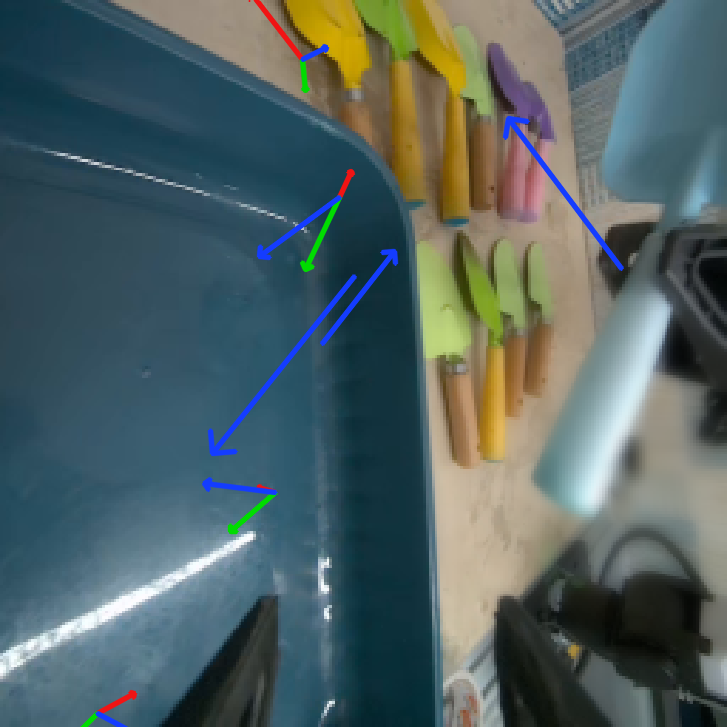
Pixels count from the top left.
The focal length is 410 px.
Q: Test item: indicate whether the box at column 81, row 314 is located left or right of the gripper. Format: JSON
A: {"result": "left"}
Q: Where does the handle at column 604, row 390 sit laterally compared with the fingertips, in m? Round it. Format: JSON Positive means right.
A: {"right_m": 0.08}
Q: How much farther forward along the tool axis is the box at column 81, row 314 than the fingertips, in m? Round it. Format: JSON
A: {"result_m": 0.10}
